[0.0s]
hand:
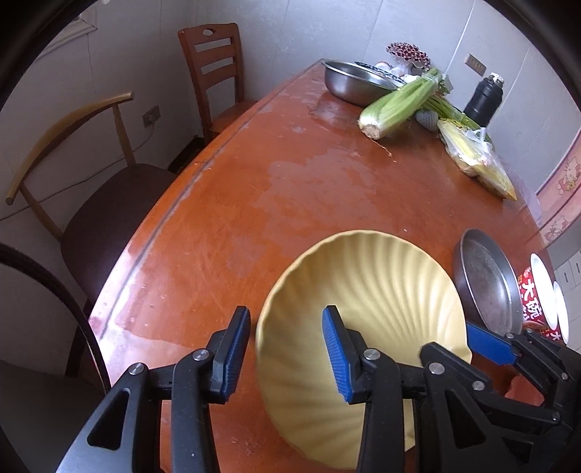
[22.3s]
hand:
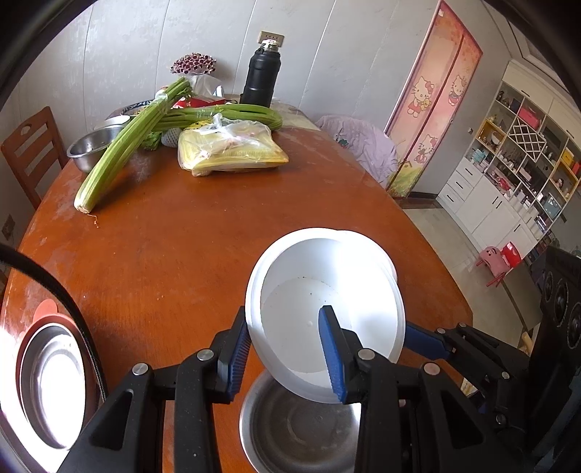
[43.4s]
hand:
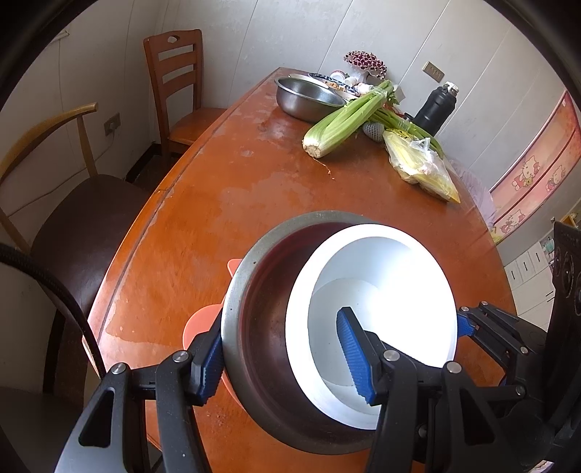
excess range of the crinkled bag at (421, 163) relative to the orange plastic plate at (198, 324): 23.4 cm.
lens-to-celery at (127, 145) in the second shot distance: 29.1 cm.
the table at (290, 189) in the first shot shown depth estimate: 19.2 cm.
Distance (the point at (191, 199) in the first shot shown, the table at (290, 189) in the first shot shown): 8.7 cm.
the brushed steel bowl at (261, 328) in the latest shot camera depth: 11.0 cm.
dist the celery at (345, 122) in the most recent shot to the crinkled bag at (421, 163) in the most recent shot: 18.4 cm.
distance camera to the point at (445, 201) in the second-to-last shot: 245.4 cm.
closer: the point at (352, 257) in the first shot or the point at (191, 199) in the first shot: The point at (352, 257) in the first shot.
